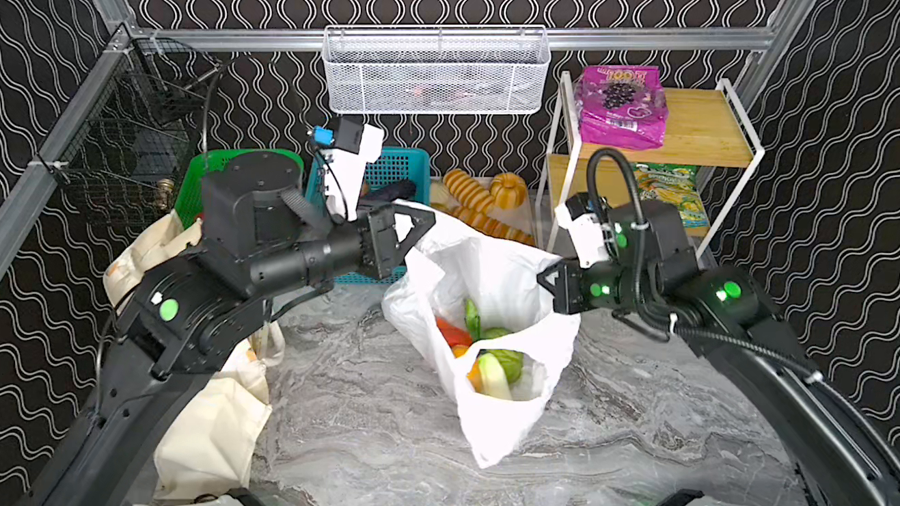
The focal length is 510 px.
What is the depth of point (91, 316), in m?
0.859
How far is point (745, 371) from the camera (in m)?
0.458
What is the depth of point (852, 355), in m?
0.772
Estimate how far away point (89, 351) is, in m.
0.854
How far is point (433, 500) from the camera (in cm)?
80.8
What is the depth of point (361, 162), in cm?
46.9
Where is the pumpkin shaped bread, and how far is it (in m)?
(509, 190), 1.180 m
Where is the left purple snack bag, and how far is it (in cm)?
(626, 108), 81.6 cm
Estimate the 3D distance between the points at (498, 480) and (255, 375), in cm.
42.6
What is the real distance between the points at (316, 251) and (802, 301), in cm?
87.6
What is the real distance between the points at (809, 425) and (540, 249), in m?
0.321
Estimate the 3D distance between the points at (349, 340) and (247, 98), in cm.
55.2
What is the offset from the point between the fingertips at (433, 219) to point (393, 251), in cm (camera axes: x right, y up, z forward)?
-4.0, -3.3, -4.0
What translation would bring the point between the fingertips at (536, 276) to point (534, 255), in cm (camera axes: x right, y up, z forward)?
-1.6, 3.1, -6.2
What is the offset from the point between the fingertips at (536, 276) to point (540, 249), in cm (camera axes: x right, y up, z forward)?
-0.9, 3.9, -6.6
